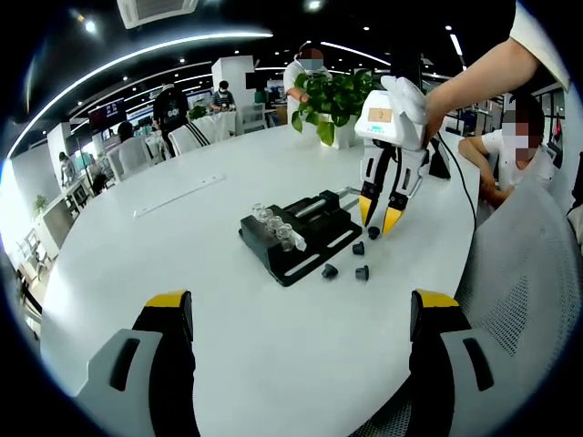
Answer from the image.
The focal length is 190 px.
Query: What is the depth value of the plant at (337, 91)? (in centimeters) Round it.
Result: 55
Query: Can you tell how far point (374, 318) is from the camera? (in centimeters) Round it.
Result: 18
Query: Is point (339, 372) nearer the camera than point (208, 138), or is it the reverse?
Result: point (339, 372)
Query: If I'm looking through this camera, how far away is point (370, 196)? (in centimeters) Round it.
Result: 26
